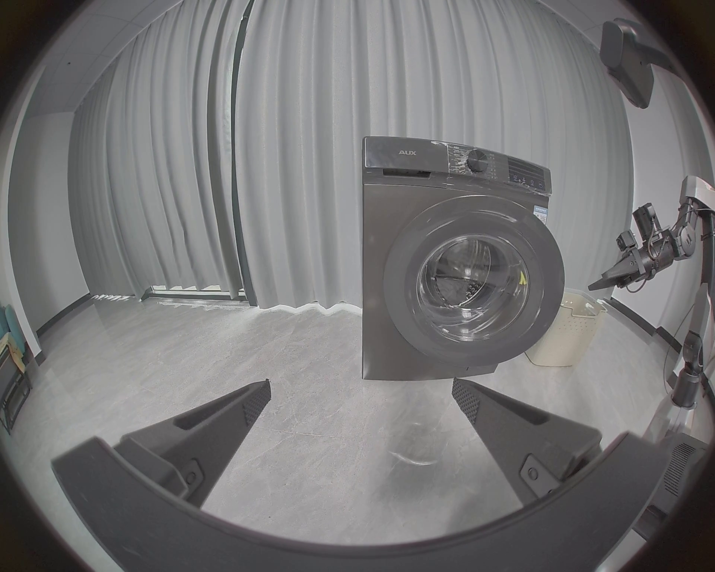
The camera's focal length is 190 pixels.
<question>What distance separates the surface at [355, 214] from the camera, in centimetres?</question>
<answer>99.1 centimetres</answer>
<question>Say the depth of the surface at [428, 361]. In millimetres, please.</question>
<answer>673 millimetres</answer>
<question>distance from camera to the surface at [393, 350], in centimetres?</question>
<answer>65.9 centimetres</answer>
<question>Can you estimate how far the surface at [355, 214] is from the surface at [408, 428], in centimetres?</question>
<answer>98.5 centimetres</answer>
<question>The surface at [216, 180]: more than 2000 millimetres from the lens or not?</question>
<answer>no</answer>
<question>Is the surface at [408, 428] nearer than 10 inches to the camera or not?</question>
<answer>no</answer>
